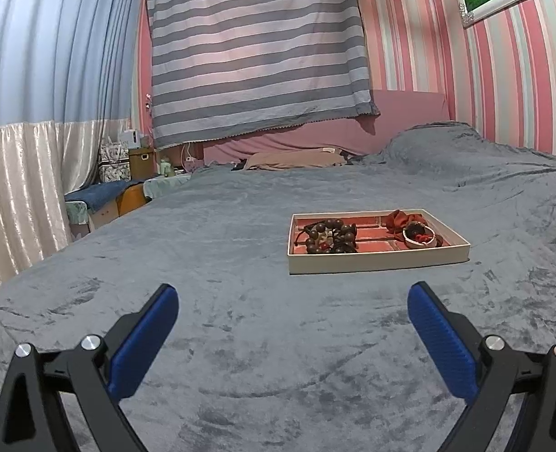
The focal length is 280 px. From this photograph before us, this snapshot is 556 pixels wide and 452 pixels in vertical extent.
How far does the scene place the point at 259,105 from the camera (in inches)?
76.13

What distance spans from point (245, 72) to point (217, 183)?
1.073 metres

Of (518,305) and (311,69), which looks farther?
(311,69)

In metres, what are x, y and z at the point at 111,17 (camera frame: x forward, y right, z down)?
(1.516, -1.416, -1.658)

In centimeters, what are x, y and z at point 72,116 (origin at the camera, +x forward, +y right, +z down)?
(150.8, -150.3, -73.9)

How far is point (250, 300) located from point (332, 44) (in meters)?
2.032

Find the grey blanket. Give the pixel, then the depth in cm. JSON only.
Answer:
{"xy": [245, 349], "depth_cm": 29.1}

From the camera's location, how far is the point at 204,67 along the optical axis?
1.867m

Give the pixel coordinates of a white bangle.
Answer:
(420, 236)

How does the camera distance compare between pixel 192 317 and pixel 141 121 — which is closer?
pixel 192 317

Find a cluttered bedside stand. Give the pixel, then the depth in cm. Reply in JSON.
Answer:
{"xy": [127, 167], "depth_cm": 199.8}

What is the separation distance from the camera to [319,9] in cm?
164.4

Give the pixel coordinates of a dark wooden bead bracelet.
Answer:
[330, 236]

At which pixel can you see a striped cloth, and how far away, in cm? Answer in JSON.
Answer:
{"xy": [255, 40], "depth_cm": 178.2}

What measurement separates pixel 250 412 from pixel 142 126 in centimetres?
255.0

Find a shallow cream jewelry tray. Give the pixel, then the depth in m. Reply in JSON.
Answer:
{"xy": [377, 263], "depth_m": 0.438}

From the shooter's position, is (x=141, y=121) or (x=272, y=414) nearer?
(x=272, y=414)

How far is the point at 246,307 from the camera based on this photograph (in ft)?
1.223

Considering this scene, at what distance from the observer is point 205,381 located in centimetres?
24.4

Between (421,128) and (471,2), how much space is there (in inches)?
42.28

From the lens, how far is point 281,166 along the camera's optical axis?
1743 millimetres

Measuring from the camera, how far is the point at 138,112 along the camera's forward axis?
2.168 meters

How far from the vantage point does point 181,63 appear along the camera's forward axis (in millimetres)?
1862
